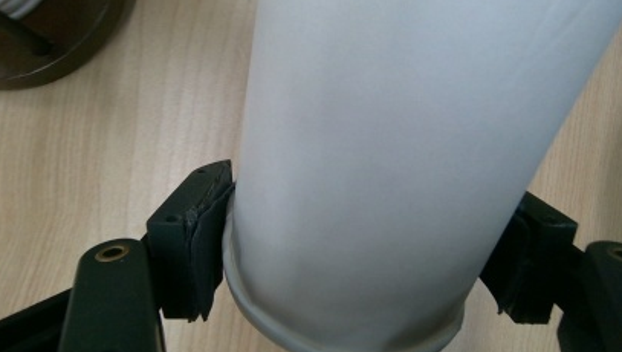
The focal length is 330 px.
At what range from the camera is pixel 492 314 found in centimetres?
16.0

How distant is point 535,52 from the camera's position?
0.038 metres

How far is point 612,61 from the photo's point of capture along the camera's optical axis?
6.79 inches

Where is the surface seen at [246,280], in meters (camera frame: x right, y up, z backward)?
(-0.012, -0.020, -0.063)

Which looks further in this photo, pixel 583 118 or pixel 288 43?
pixel 583 118

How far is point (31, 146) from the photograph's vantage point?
0.463ft

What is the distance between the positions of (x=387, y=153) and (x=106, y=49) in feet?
0.505

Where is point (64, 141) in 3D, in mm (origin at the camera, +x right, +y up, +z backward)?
(-107, 15, -143)

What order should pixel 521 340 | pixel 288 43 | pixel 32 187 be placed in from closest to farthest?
pixel 288 43, pixel 32 187, pixel 521 340

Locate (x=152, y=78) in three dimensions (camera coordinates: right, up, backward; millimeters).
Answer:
(-71, 44, -148)

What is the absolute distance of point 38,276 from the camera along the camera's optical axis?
0.139m

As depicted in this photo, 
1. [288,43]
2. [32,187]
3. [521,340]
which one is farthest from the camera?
[521,340]

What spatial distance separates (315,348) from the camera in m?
0.058

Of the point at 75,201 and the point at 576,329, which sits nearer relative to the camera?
the point at 576,329

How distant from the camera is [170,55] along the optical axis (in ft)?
0.490

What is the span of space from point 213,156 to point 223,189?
7.6 centimetres

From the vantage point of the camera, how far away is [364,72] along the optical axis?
40mm

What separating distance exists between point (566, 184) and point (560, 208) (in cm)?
1.3

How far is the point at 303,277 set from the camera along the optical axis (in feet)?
0.176

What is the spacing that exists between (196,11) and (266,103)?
0.128 meters

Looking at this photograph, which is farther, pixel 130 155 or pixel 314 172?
pixel 130 155

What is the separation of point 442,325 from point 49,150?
164mm

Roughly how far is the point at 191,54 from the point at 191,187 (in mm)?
99
